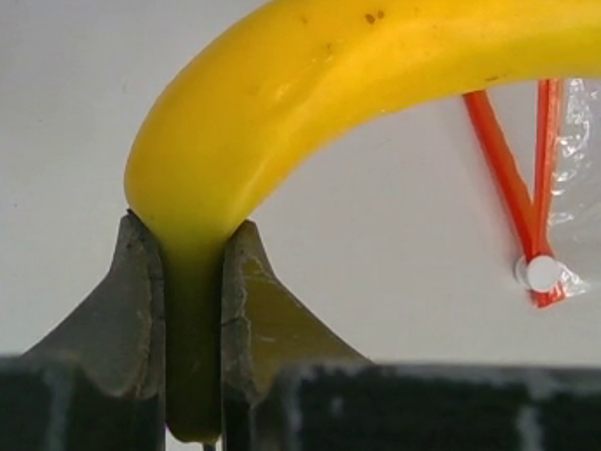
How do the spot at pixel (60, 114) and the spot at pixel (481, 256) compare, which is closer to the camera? the spot at pixel (60, 114)
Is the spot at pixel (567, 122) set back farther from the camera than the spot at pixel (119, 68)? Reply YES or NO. YES
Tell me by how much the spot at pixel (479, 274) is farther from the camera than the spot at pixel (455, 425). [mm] about 272 mm
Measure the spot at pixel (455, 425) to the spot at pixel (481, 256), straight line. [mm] about 282 mm
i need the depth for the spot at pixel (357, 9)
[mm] about 134 mm
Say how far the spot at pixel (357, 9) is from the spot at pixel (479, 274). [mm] about 194 mm
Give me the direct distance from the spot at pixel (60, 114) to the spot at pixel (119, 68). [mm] about 31 mm
